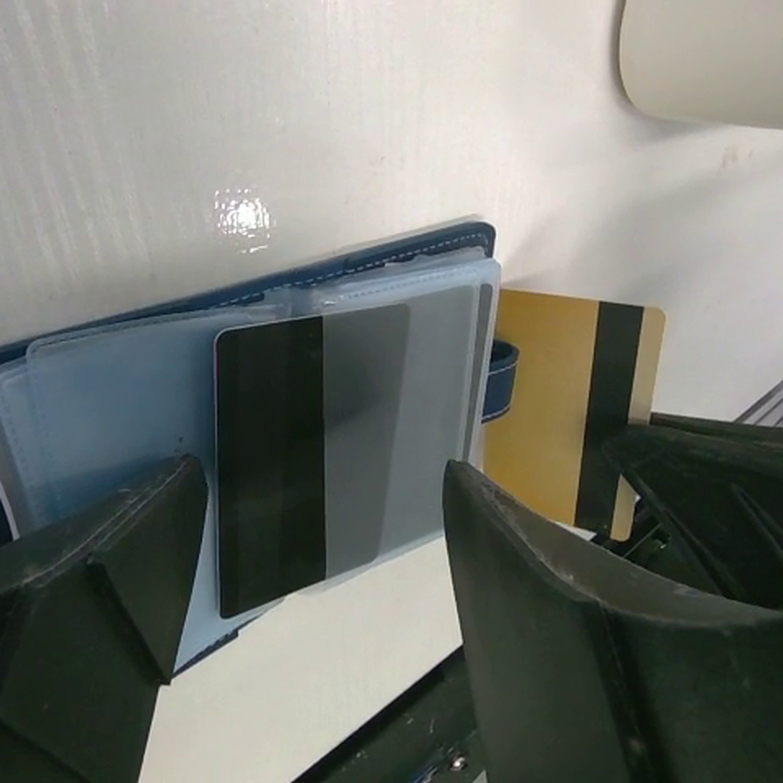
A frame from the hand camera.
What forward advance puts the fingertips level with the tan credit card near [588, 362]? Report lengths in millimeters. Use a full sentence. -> Depth-wise, along the approach, the tan credit card near [588, 362] lies in front of the fingers by 55 mm.
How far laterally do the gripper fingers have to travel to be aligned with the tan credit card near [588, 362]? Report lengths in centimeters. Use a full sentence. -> The side-to-side move that centers the gripper on the tan credit card near [588, 362] is 8.3 cm right.
